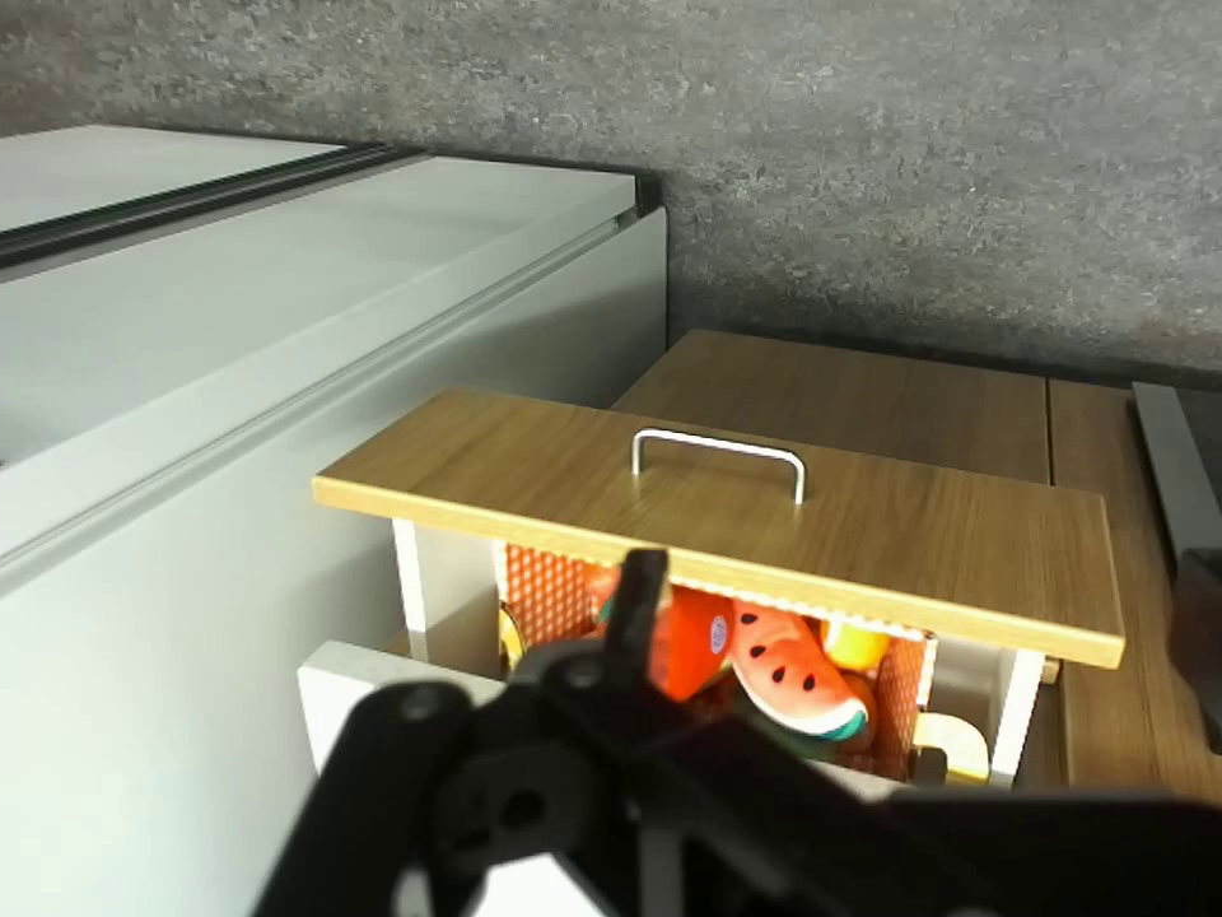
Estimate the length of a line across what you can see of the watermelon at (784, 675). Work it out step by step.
Real span: about 5.1 cm
Edges: (751, 699), (821, 650)
Apparent span = sqrt((821 - 751)^2 + (699 - 650)^2) = 85 px
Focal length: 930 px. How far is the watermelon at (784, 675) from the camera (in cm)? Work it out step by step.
Depth = focal length * real span / apparent span = 930 * 5.1 / 85 = 55.8 cm
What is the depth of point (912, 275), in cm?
123.3
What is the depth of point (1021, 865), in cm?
8.7
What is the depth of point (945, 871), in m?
0.075
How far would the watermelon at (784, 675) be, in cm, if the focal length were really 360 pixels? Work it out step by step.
Depth = focal length * real span / apparent span = 360 * 5.1 / 85 = 21.6 cm
